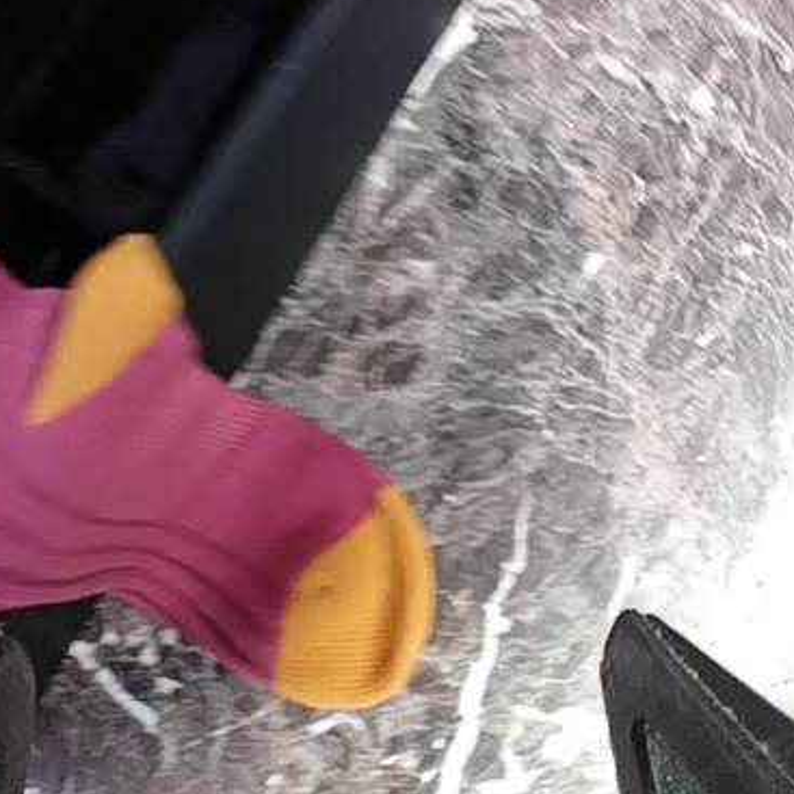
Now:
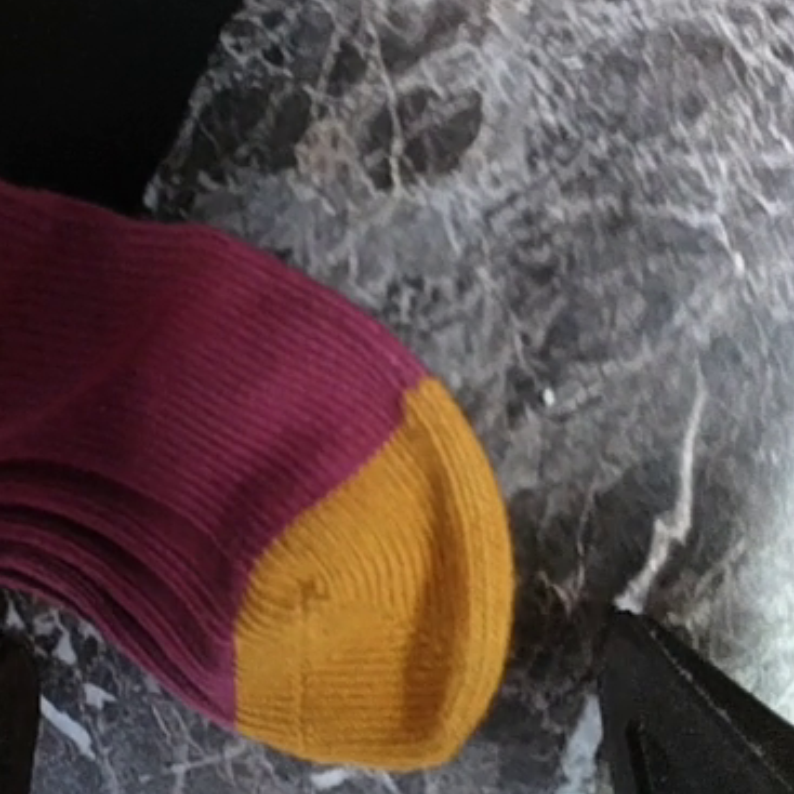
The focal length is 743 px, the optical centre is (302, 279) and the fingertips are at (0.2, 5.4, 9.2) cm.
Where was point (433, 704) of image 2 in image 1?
[390, 653]
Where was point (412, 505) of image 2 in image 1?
[381, 548]
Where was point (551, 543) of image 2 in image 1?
[449, 573]
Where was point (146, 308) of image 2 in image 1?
[236, 443]
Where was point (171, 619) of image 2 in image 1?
[237, 614]
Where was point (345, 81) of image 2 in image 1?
[354, 332]
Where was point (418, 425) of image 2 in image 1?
[385, 507]
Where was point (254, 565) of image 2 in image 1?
[294, 577]
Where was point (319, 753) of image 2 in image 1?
[321, 697]
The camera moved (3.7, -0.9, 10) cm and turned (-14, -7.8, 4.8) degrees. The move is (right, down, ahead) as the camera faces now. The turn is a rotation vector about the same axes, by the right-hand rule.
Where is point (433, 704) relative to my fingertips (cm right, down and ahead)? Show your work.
In image 1: (390, 653)
Lens distortion: significant, but it mostly cancels in the depth
With the camera's turn undone = (390, 653) rotated by (14, 7.8, -4.8) degrees = (505, 441)
Parallax in y = 441 − 704 = -263 px
Pixels from centre = 441 − 279 = 162 px
Depth = (focal length × move down − pixels from centre × move ahead) / parallax = (743 × (-0.9) − 162 × 10) / (-263) = (-668.7 − 1620) / (-263) = -2288.7 / (-263) = 8.7 cm
Right of the camera ≈ 1.8 cm
Down from the camera ≈ 5.7 cm
From the fingertips = (right, down, depth) − fingertips = (1.8, 5.7, 8.7) − (0.2, 5.4, 9.2) = (1.6, 0.3, -0.5) cm
Between the fingers? yes
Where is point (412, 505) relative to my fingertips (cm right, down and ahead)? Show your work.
In image 1: (381, 548)
Lens distortion: too large to triangulate
Depth ≈ 9.8 cm
Right of the camera = (x − centre x) × depth / focal length = (412 − 302) × 9.8 / 743 = 1.5 cm
Down from the camera = (y − centre y) × depth / focal length = (505 − 279) × 9.8 / 743 = 3.0 cm
From the fingertips = (right, down, depth) − fingertips = (1.5, 3.0, 9.8) − (0.2, 5.4, 9.2) = (1.3, -2.4, 0.6) cm
Between the fingers? no
